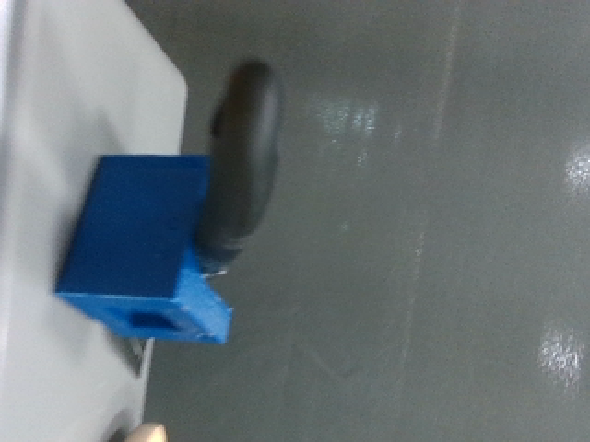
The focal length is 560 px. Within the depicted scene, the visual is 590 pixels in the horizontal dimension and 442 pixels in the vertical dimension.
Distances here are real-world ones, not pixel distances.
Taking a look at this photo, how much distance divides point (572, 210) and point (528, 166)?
5.1cm

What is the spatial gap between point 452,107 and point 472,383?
0.742ft

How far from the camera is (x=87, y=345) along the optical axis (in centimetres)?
20.4

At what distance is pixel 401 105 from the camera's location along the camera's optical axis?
47.0cm

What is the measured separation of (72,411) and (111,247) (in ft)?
0.230

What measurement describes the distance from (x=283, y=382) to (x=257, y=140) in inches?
14.71

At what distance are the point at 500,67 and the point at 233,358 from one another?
0.326 metres

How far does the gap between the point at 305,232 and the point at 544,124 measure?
218mm

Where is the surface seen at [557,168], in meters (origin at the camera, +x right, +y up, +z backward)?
(0.209, 0.041, -0.467)

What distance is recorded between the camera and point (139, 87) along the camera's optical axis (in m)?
0.223

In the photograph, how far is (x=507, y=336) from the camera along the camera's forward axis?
18.12 inches

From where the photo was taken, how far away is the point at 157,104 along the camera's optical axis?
0.252 meters

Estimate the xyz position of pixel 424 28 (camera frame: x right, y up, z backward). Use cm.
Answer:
(10.1, 15.9, -47.5)

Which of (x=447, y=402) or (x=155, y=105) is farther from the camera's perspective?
(x=447, y=402)

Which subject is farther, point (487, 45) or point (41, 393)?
point (487, 45)

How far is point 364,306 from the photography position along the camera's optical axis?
45.9 centimetres

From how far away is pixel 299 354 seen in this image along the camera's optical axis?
45.6cm

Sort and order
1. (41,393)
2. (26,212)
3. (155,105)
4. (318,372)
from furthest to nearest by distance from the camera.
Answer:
(318,372)
(155,105)
(41,393)
(26,212)

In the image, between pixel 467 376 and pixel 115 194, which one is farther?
pixel 467 376

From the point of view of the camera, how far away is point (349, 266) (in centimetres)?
46.2

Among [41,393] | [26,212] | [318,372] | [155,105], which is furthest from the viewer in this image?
[318,372]

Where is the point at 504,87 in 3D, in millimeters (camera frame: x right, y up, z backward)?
(167, 109, -472)

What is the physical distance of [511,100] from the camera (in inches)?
18.56
